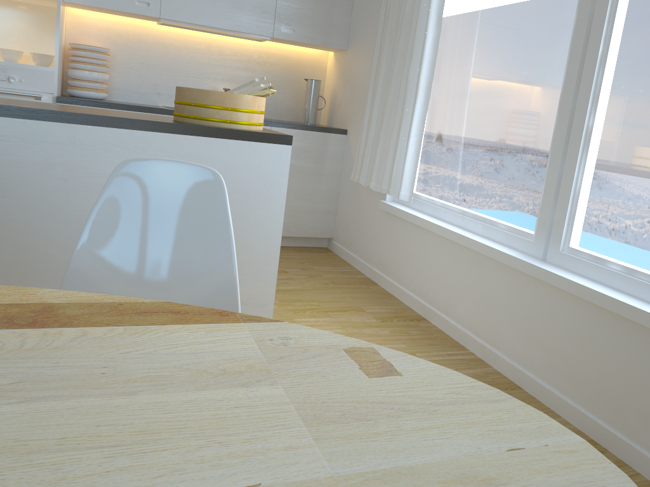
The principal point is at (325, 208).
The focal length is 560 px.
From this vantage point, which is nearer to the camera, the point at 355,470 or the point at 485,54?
the point at 355,470

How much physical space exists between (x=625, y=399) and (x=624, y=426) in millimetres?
92

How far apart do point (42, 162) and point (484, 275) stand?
1957 mm

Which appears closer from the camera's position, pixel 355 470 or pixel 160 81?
pixel 355 470

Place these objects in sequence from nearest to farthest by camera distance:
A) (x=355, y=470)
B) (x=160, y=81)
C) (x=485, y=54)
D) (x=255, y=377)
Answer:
(x=355, y=470) → (x=255, y=377) → (x=485, y=54) → (x=160, y=81)

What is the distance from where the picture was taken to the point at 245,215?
2.24m

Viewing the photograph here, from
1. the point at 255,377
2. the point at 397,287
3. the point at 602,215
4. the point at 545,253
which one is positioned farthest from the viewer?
the point at 397,287

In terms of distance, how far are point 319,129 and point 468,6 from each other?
147 centimetres

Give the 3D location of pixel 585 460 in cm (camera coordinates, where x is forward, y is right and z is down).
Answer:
(60, 28, 27)

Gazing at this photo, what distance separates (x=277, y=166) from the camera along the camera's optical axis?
2244 mm

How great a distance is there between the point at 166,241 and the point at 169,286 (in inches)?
4.2

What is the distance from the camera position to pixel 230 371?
0.70 meters

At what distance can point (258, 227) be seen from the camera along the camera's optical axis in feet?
7.43

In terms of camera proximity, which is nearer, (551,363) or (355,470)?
(355,470)

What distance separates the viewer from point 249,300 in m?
2.31

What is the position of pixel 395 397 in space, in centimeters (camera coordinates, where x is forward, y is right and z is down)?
(68, 9, 23)

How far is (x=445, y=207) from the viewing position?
315cm

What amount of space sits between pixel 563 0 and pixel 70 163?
2.12 m

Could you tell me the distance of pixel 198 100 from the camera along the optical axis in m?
2.20

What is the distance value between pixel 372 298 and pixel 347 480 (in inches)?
113

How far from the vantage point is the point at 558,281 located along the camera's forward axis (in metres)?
2.20

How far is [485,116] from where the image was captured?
2.89m

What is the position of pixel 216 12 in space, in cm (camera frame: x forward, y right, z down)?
(395, -76, -137)
